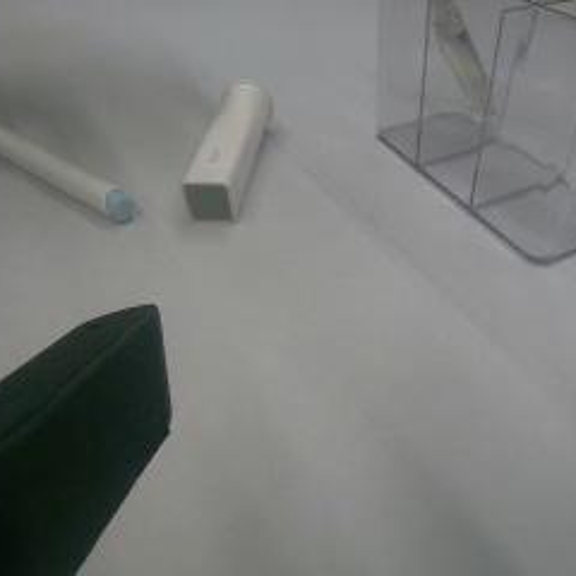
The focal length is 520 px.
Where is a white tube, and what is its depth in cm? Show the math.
Position in the image: (224, 159)
Endpoints: (202, 143), (252, 160)
Size in the image = sqrt((252 - 202)^2 + (160 - 143)^2) = 53 px
True size ≈ 2.2 cm
Distance from the camera = focal length * true size / size in the image = 520 * 2.2 / 53 = 21.6 cm
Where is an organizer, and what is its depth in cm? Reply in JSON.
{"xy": [536, 90], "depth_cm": 16.9}
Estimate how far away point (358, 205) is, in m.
0.23
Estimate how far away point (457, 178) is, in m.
0.23
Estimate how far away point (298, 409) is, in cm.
15.1
